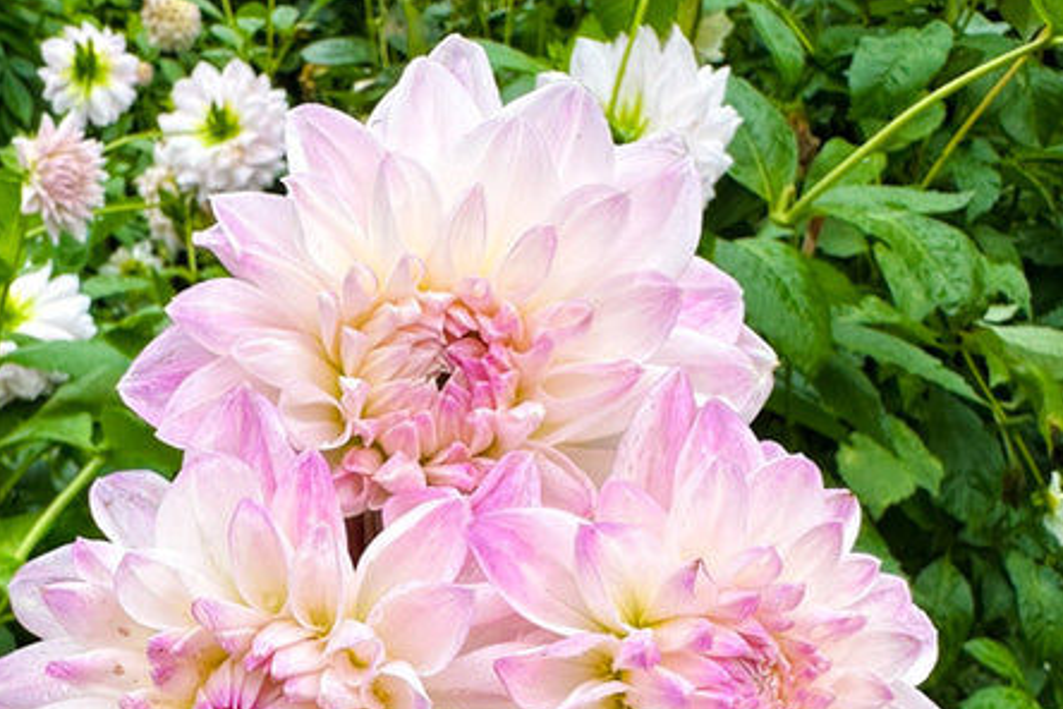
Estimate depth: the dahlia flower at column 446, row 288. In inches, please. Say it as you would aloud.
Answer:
Eighteen inches
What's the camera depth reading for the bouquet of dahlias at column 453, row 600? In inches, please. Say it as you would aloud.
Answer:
Sixteen inches
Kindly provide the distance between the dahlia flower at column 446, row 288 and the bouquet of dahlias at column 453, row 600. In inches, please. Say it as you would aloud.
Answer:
Four inches
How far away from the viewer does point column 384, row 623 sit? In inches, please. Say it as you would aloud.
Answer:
Sixteen inches
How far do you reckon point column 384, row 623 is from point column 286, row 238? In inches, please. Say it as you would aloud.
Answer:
Four inches
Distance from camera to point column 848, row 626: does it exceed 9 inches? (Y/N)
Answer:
Y
